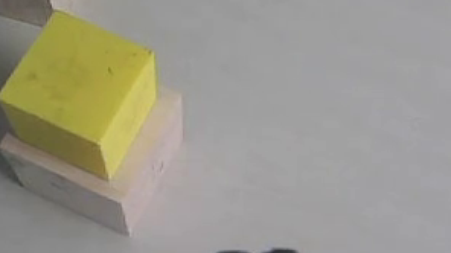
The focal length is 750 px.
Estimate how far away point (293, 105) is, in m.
0.554
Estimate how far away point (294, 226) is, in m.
0.515
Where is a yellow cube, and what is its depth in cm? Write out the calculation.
Location: (78, 98)
Edge pixels: (18, 64), (144, 122)
Apparent size = sqrt((144 - 18)^2 + (122 - 64)^2) = 139 px
Actual size: about 7.9 cm
Distance from the camera = focal length * actual size / apparent size = 750 * 7.9 / 139 = 42.6 cm
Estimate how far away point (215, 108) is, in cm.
54.9
